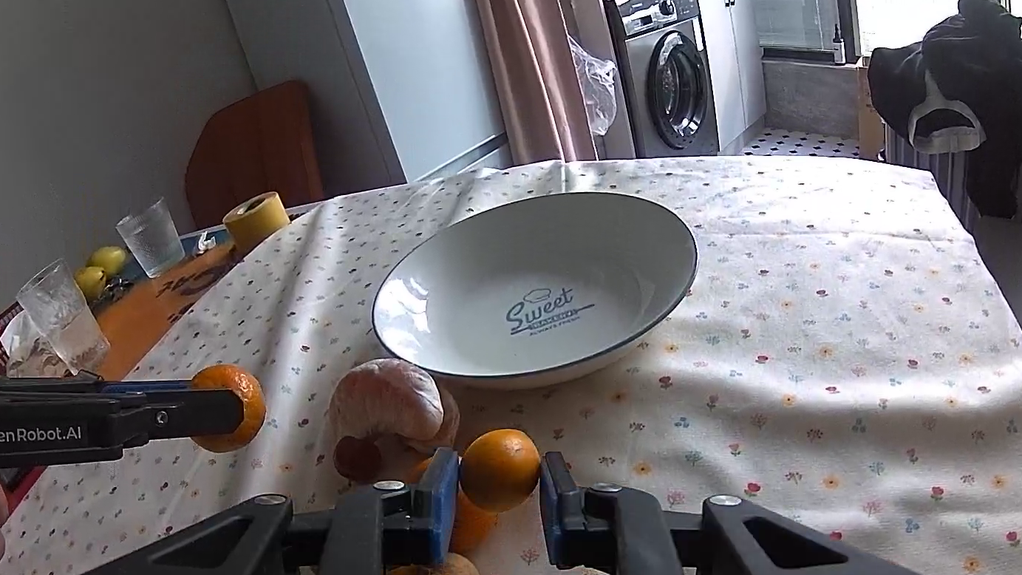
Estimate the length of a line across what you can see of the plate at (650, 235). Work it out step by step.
Real size ≈ 20.1 cm
Edges: (375, 334), (697, 249)
Size in pixels = √((697 − 375)² + (334 − 249)²) = 333 px
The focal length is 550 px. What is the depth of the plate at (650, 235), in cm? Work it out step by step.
Depth = focal length × real size ÷ size in pixels = 550 × 20.1 ÷ 333 = 33.2 cm
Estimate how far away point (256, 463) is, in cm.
30.2
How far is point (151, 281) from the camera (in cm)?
70.7
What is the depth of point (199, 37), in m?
1.167
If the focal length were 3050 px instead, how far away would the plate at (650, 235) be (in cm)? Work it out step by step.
Depth = focal length × real size ÷ size in pixels = 3050 × 20.1 ÷ 333 = 184.1 cm
